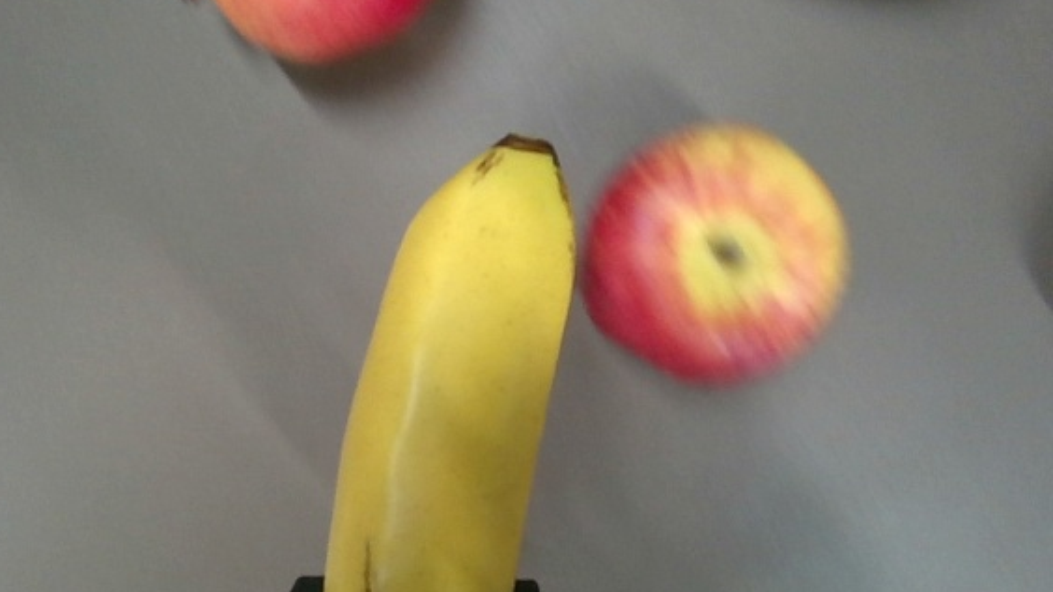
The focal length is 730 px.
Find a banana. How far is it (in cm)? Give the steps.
Position in the image: (452, 391)
Endpoints: (341, 460), (531, 487)
Apparent size = √((531 − 341)² + (487 − 460)²) = 192 px
Actual size ≈ 3.7 cm
Distance from the camera = focal length × actual size ÷ apparent size = 730 × 3.7 ÷ 192 = 14.1 cm
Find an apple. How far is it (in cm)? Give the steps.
Position in the image: (714, 264)
Endpoints: (608, 185), (826, 321)
Apparent size = √((826 − 608)² + (321 − 185)²) = 257 px
Actual size ≈ 7.1 cm
Distance from the camera = focal length × actual size ÷ apparent size = 730 × 7.1 ÷ 257 = 20.2 cm
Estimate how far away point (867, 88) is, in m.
0.236
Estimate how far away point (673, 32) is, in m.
0.239
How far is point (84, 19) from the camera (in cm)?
25.9
